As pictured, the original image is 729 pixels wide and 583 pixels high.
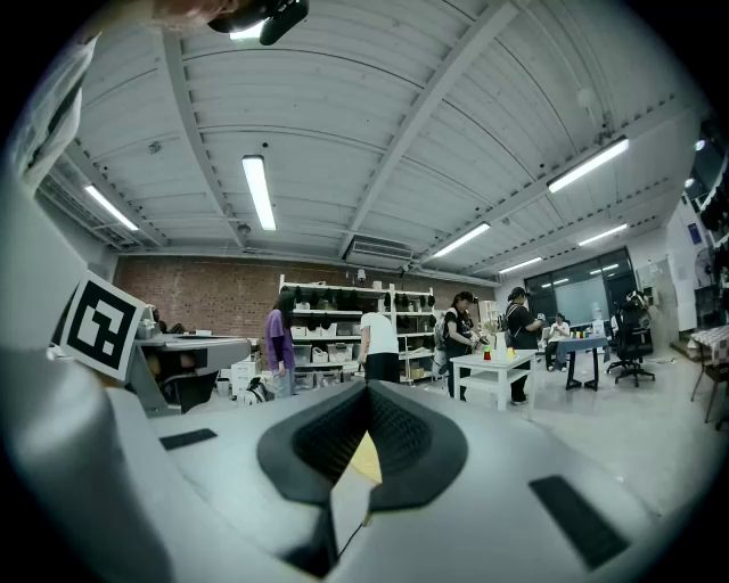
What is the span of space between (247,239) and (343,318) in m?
2.568

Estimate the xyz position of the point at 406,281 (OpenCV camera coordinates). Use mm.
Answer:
(958, -370, 4223)

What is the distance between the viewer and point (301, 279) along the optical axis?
11.105 ft

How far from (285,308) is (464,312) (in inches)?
84.51

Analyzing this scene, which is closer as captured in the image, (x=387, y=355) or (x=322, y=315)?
(x=387, y=355)

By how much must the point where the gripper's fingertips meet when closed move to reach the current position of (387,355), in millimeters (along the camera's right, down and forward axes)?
(223, 584, 1679)

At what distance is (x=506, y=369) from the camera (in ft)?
3.454

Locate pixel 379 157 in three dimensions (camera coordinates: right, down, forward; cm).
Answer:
(13.4, -153.2, 158.9)

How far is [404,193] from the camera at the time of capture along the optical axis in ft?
6.996

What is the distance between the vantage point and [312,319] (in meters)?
2.643

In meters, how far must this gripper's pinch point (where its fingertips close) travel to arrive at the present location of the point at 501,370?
1.495

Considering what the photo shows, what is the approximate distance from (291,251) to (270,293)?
39.11 inches

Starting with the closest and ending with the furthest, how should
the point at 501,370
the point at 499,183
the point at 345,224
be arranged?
the point at 501,370 → the point at 499,183 → the point at 345,224

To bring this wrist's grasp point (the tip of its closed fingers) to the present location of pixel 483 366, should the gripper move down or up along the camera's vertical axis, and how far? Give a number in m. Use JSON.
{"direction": "down", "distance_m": 0.519}

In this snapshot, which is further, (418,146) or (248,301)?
(248,301)

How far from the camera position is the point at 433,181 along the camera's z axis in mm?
1891

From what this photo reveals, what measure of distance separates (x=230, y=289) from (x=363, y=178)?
310.4 centimetres

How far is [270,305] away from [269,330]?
67.96 inches

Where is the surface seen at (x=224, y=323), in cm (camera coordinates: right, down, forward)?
(-270.4, 51.7, 269.0)

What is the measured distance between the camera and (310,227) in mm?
2876

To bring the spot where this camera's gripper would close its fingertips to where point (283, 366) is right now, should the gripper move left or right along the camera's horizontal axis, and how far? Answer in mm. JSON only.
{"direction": "left", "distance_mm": 803}

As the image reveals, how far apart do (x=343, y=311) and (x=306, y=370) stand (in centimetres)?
113.8

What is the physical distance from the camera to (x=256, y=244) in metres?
3.146

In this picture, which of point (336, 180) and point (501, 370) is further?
point (336, 180)

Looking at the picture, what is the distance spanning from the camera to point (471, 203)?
2207mm

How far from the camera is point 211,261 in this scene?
276.0 centimetres

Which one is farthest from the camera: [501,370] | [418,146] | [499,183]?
[499,183]
